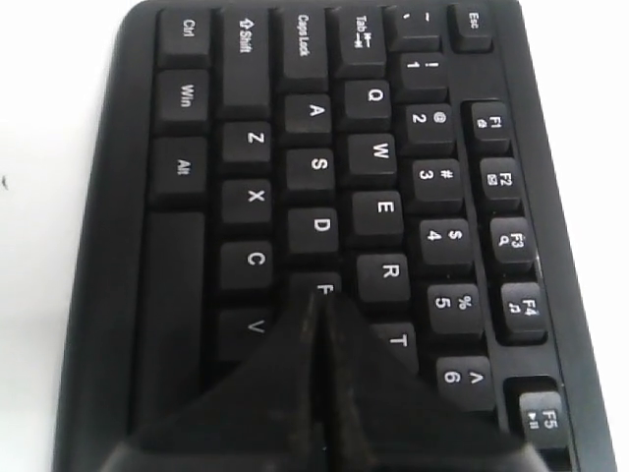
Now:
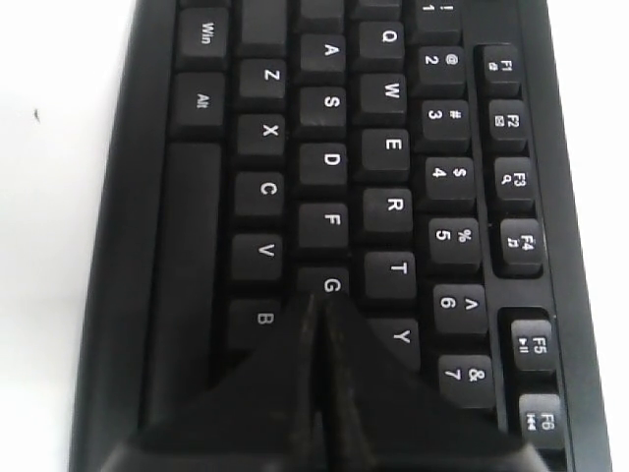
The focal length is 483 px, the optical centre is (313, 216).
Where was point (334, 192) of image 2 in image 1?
[326, 259]
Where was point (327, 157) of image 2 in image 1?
[317, 223]
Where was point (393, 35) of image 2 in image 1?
[379, 94]
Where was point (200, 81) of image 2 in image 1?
[181, 146]
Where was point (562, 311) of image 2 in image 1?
[570, 379]
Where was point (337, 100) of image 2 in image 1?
[325, 162]
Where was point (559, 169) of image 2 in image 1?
[556, 227]
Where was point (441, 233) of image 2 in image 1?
[440, 301]
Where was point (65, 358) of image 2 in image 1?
[38, 452]
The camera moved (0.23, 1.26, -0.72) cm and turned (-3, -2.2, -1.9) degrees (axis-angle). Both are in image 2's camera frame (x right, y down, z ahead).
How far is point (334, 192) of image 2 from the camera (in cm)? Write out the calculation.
In image 1: (326, 259)
Lens distortion: small
Without the rotation = (326, 259) rotated by (3, 2.2, 1.9) degrees = (344, 234)
Disparity in y = 234 − 192 = 42 px
Pixels from centre = 234 − 216 = 18 px
Depth = (focal length × move down − pixels from centre × move ahead) / disparity = (483 × 1.26 − 18 × (-0.72)) / 42 = (608.58 − (-12.96)) / 42 = 621.54 / 42 = 14.8 cm
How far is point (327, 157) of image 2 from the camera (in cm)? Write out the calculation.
In image 1: (317, 223)
Lens distortion: small
Without the rotation = (317, 223) rotated by (3, 2.2, 1.9) degrees = (336, 198)
Disparity in y = 198 − 157 = 41 px
Pixels from centre = 198 − 216 = -18 px
Depth = (focal length × move down − pixels from centre × move ahead) / disparity = (483 × 1.26 − (-18) × (-0.72)) / 41 = (608.58 − 12.96) / 41 = 595.62 / 41 = 14.5 cm
